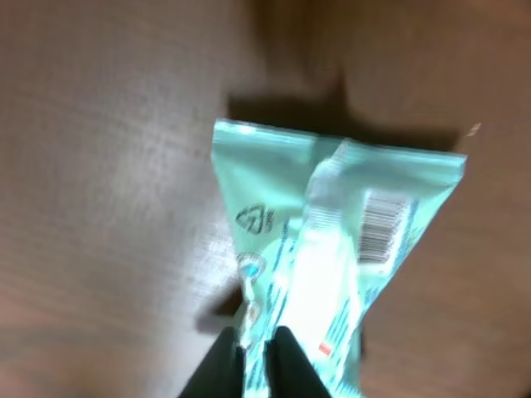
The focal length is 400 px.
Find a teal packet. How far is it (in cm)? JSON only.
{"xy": [332, 199], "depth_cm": 13.0}
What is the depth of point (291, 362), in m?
0.073
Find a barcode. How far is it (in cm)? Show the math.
Position in the image: (387, 206)
Edge pixels: (372, 269), (391, 193)
Span in the image = √((391 - 372)² + (269 - 193)²) = 78 px
Actual span ≈ 2.7 cm
Distance from the camera = focal length × actual span / span in the image = 400 × 2.7 / 78 = 13.8 cm
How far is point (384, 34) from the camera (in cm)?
12.6
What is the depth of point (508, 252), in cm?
16.6
